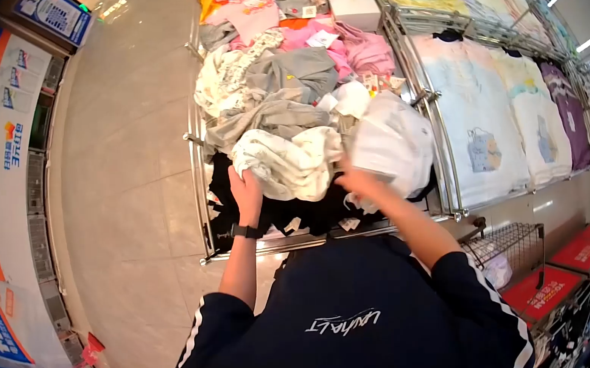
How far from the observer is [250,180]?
1.611 ft

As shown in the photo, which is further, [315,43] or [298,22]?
[298,22]

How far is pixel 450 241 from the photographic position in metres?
0.334

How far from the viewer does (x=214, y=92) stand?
0.676 meters

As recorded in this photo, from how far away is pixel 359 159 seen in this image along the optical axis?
0.417m

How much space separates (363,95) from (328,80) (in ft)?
0.414

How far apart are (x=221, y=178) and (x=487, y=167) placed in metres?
0.955

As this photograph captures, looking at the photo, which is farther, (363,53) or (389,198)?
(363,53)

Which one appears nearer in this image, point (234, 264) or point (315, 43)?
point (234, 264)

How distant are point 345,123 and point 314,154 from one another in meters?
0.154

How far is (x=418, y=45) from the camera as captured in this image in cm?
70.1

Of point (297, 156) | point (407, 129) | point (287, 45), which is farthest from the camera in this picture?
point (287, 45)

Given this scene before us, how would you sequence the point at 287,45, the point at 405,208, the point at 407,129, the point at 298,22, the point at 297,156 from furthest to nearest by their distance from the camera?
the point at 298,22 → the point at 287,45 → the point at 297,156 → the point at 407,129 → the point at 405,208

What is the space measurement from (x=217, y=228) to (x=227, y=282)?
31.5 cm

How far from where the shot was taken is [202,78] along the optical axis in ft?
2.289

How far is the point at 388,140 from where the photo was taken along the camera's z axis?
429 millimetres

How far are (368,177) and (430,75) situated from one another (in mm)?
552

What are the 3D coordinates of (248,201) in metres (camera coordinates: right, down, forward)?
(-0.097, 0.036, 0.483)

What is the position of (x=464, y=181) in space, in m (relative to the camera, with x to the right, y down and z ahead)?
(0.597, -0.018, 0.660)

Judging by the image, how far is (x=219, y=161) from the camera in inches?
29.03

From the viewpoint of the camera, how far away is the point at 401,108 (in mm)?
514

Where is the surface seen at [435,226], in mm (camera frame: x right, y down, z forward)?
(255, 74, 361)

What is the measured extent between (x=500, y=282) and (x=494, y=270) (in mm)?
79
